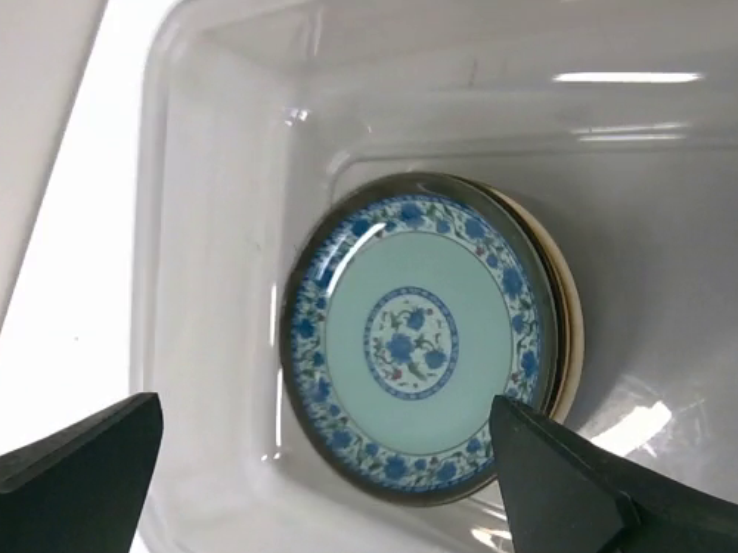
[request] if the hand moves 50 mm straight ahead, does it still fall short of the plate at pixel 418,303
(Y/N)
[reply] Y
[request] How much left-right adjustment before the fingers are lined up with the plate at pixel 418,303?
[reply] Right by 1.5 in
